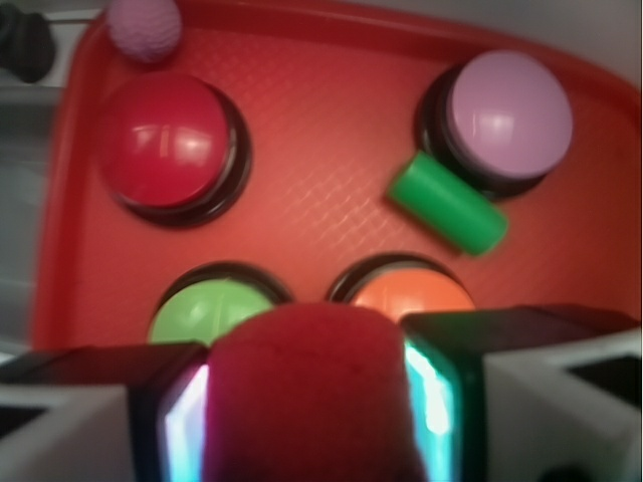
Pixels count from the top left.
Give the depth of the surface at (73, 35) relative to the camera. Roughly is fine.

The camera is 20 centimeters from the surface at (73, 35).

Guess how far the surface at (435, 177) is from the lens. Roughly is fine.

Around 17 centimeters.

Does the gap between the lens and the surface at (445, 100) exceed 10 centimeters?

Yes

distance camera the surface at (121, 22)
Roughly is fine.

The depth is 16 centimeters.

